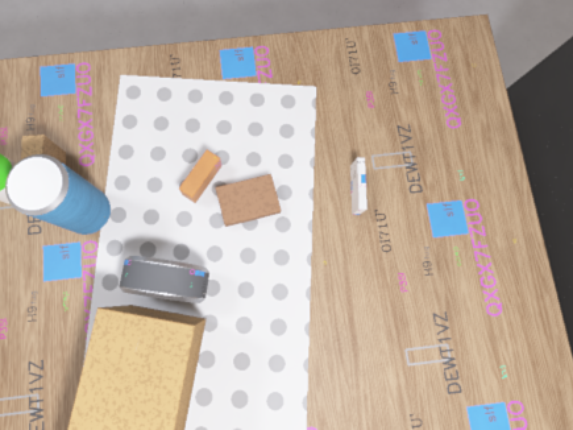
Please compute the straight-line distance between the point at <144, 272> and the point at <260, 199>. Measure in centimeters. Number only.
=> 15.0
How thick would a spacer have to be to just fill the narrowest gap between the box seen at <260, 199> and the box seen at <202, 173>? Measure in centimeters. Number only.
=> 1.1
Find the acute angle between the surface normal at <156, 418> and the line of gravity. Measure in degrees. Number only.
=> 0
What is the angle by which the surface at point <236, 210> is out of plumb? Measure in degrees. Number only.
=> 90
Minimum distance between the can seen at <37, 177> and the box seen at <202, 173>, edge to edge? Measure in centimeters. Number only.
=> 8.0
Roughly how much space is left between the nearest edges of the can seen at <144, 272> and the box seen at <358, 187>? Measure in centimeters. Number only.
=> 16.9
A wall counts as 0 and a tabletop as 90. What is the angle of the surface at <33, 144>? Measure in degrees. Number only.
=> 90
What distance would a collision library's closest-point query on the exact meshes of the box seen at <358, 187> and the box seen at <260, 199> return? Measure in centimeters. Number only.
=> 8.1
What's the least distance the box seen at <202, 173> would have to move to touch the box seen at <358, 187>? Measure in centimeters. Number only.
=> 14.8
